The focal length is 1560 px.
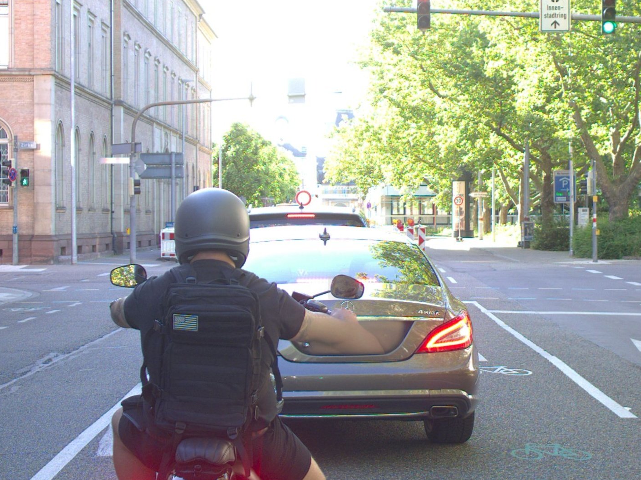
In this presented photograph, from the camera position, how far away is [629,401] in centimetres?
1289

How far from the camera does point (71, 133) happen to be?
5071 cm

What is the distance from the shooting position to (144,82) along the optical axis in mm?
63863

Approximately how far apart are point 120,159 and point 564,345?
35323 millimetres

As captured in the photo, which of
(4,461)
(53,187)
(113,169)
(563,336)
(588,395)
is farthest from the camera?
(113,169)

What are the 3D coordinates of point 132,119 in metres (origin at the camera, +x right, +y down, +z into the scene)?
(-7.33, -4.66, 60.90)

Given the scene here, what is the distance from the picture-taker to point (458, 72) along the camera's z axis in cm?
7668

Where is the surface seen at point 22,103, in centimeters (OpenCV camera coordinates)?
(-926, -424, 4856)

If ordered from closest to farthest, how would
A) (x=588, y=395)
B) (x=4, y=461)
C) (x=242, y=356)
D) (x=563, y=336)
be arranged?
(x=242, y=356)
(x=4, y=461)
(x=588, y=395)
(x=563, y=336)

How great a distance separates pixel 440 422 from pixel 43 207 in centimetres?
4054

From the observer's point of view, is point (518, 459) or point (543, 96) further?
point (543, 96)

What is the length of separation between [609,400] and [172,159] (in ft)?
174

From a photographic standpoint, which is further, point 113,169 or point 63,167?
point 113,169

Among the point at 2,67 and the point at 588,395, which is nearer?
the point at 588,395

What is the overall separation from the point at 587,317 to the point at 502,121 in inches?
1903

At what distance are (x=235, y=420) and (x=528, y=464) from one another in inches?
195

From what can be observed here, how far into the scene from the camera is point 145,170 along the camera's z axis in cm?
6392

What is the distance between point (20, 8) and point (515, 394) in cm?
3834

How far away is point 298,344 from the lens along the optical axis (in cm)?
519

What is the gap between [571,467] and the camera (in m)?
9.37

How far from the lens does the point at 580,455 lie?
9904mm

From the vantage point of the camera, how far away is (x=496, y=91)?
229 feet

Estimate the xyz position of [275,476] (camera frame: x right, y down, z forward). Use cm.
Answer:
(-15, 77, 510)
